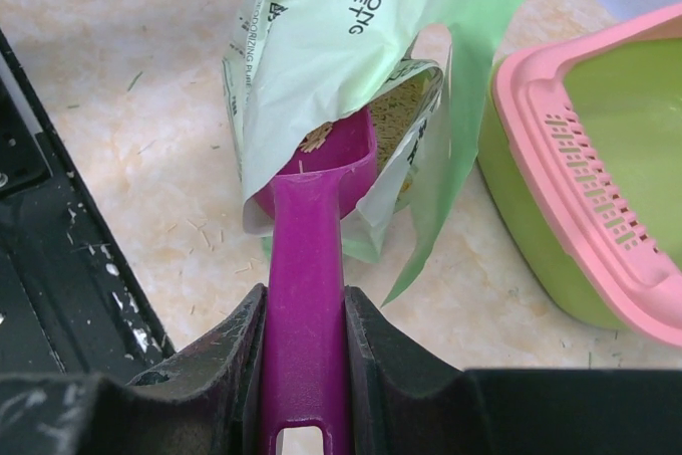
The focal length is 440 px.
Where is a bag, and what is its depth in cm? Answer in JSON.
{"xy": [318, 60], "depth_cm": 19.6}
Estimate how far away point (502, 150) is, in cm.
37.2
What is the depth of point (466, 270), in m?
0.388
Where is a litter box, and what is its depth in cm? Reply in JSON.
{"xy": [614, 138], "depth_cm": 48.9}
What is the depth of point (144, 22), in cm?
44.8
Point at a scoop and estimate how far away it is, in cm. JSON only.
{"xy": [315, 190], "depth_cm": 15.9}
